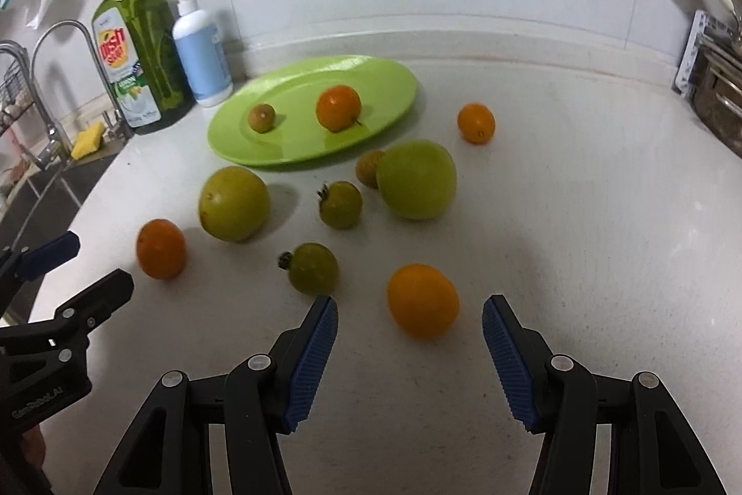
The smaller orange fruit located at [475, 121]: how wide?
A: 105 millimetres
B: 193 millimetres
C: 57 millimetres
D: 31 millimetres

D

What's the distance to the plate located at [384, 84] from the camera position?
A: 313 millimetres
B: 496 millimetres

A

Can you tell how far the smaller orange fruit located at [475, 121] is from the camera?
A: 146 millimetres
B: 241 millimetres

B

